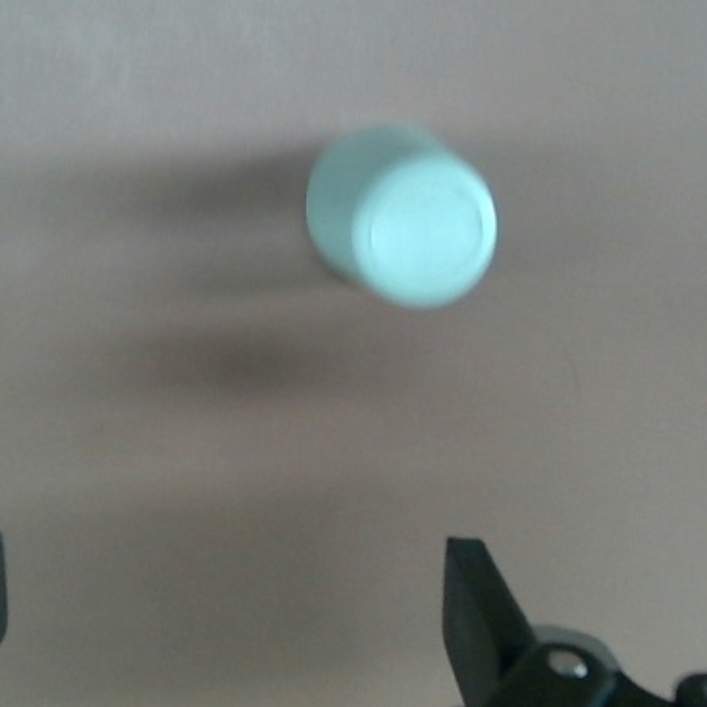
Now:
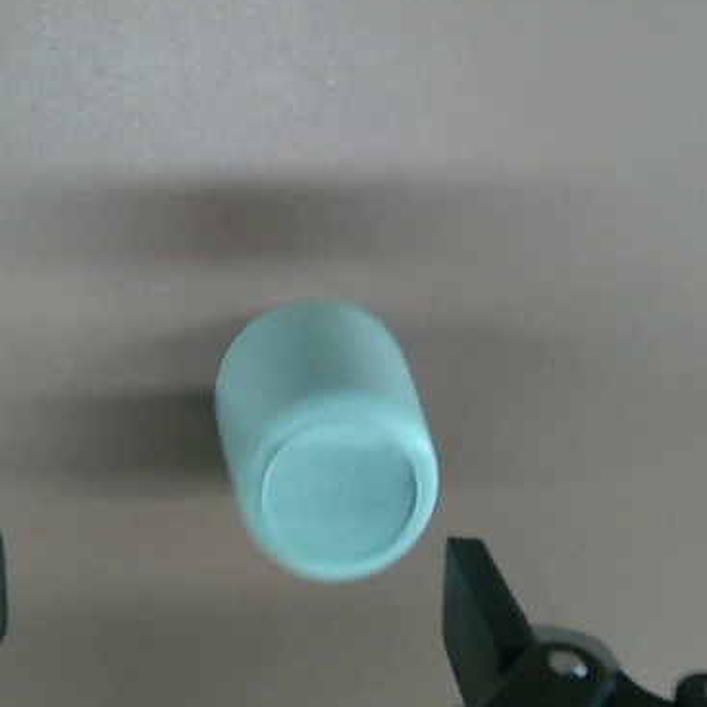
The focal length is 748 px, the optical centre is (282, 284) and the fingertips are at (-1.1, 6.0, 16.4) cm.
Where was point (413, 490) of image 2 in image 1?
[479, 225]
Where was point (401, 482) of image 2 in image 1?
[471, 219]
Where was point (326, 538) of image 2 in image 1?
[419, 264]
